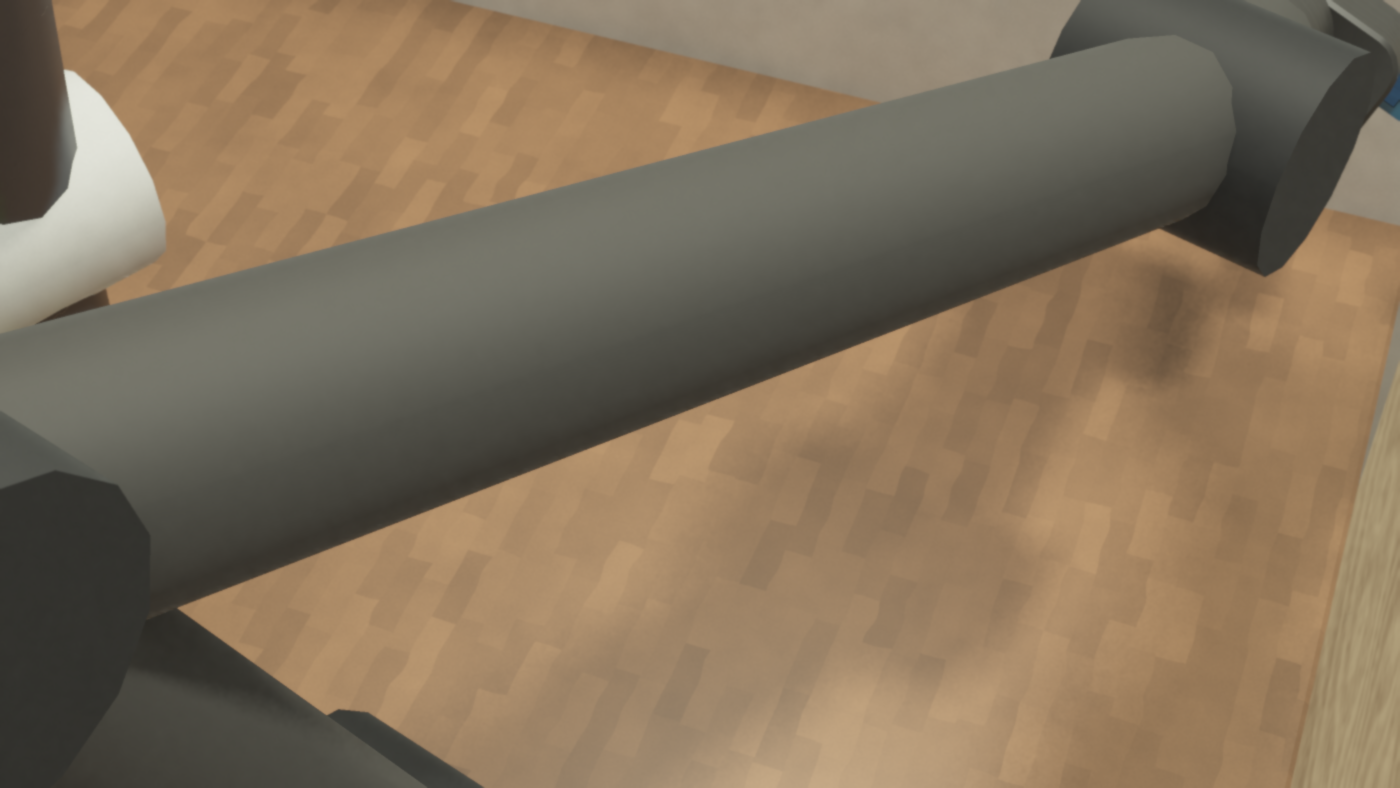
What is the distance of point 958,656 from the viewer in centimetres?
84.9

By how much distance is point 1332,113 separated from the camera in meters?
0.68

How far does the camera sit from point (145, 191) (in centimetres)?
80.9

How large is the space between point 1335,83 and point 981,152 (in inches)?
5.67

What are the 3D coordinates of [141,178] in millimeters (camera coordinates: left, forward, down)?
(189, 807, -73)

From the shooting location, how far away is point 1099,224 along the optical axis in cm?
62.2

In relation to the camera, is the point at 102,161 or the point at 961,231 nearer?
the point at 961,231

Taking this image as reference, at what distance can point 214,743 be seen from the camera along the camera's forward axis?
0.45 metres

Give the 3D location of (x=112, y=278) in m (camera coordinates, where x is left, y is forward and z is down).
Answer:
(0.203, 0.822, -0.040)

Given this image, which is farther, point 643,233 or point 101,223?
point 101,223

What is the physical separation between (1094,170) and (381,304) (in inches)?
9.49

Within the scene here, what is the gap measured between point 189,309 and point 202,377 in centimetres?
1.8

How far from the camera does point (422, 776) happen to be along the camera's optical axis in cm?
60.5

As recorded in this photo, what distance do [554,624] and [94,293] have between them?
7.87 inches

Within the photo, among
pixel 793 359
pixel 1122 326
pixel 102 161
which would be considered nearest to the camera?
pixel 793 359

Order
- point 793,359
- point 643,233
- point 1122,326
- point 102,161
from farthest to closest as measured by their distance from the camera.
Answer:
point 1122,326, point 102,161, point 793,359, point 643,233

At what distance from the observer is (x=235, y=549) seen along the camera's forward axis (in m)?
0.41

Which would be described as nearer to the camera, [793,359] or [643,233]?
[643,233]

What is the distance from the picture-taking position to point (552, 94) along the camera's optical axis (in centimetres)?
106.4

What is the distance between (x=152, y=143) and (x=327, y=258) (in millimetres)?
619

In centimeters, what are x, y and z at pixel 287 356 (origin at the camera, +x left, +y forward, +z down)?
(7.2, 41.7, -0.7)

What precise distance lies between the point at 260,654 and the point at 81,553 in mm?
488

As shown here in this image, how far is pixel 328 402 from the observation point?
16.51 inches
